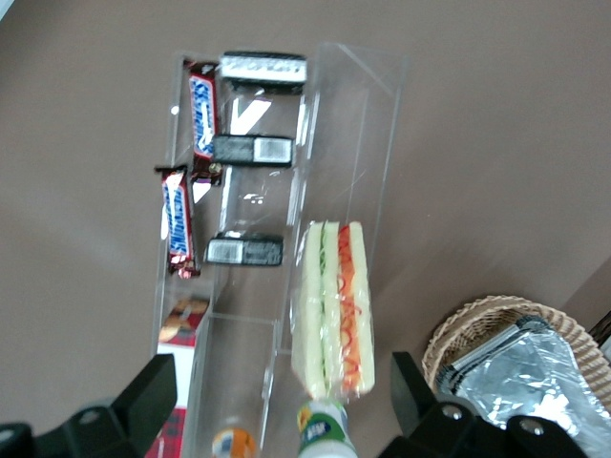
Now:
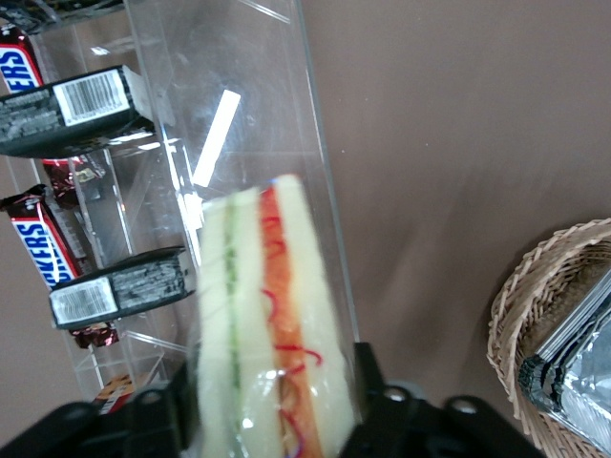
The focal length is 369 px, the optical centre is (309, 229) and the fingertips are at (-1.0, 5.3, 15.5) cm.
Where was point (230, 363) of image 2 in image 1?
[320, 304]
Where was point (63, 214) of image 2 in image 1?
[190, 187]
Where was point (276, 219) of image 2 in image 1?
[347, 244]
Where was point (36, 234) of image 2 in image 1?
[174, 195]
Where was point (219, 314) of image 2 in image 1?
[316, 282]
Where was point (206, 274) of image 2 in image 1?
[309, 261]
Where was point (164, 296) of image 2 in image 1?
[269, 263]
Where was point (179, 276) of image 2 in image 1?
[281, 254]
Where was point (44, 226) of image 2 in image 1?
[181, 192]
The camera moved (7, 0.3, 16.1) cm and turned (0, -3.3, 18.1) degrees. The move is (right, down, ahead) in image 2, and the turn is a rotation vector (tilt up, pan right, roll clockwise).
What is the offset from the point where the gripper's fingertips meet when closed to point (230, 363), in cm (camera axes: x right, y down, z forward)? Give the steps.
In image 1: (320, 304)
Lens distortion: small
Corrected for the turn = (320, 304) rotated by (0, 3.3, -18.1) degrees = (364, 294)
Shift in x = 364 - 230 = 134 px
Pixels from centre = 364 - 309 = 55 px
Depth = (focal length · move right - pixels from centre · move ahead) / shift = (369 · 7 - 55 · 16.1) / 134 = (2583 - 885.5) / 134 = 1697.5 / 134 = 12.7 cm
Right of the camera = (x - centre x) · depth / focal length = (230 - 309) · 12.7 / 369 = -2.7 cm
Down from the camera = (y - centre y) · depth / focal length = (363 - 229) · 12.7 / 369 = 4.6 cm
Offset = (right, down, depth) - fingertips = (-2.7, 4.6, 12.7) - (-1.0, 5.3, 15.5) = (-1.7, -0.7, -2.8) cm
Between the fingers? maybe
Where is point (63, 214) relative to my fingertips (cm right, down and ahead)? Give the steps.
In image 1: (190, 187)
Lens distortion: small
Corrected for the turn = (190, 187) rotated by (0, 3.3, -18.1) degrees = (206, 223)
Shift in x = 206 - 63 = 143 px
Pixels from centre = 206 - 309 = -103 px
Depth = (focal length · move right - pixels from centre · move ahead) / shift = (369 · 7 - (-103) · 16.1) / 143 = (2583 - (-1658.3)) / 143 = 4241.3 / 143 = 29.7 cm
Right of the camera ≈ -20.1 cm
Down from the camera ≈ -1.3 cm
Offset = (right, down, depth) - fingertips = (-20.1, -1.3, 29.7) - (-1.0, 5.3, 15.5) = (-19.1, -6.6, 14.2) cm
Between the fingers? no
